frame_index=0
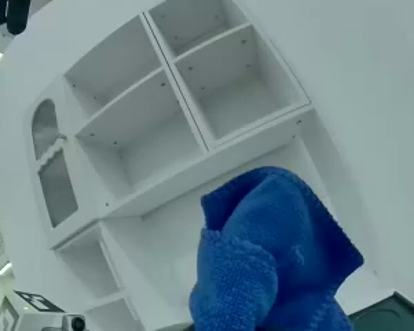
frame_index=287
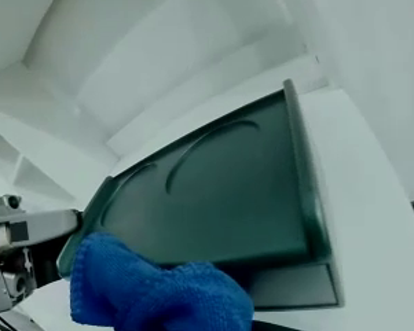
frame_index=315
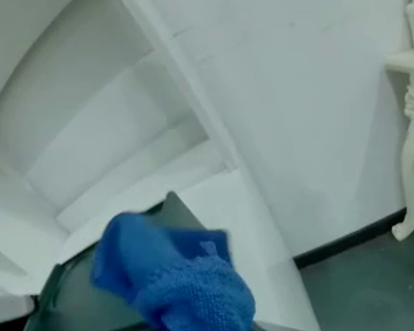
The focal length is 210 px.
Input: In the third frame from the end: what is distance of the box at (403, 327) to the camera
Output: About 165 millimetres from the camera.
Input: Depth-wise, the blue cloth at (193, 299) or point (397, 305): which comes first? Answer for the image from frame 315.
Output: It looks like the blue cloth at (193, 299) is nearer.
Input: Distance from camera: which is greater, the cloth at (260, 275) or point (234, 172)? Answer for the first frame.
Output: Point (234, 172) is deeper.
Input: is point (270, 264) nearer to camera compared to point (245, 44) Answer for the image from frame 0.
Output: yes
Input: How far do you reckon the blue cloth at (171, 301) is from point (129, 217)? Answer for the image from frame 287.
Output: Looks like 110 millimetres.
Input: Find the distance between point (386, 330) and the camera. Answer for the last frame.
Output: Roughly 437 millimetres.
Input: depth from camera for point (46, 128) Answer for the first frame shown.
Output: It's 767 millimetres away.
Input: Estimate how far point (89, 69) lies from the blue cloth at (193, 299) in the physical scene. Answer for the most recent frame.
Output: Approximately 644 millimetres.
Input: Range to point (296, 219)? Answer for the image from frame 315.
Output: Approximately 755 millimetres.
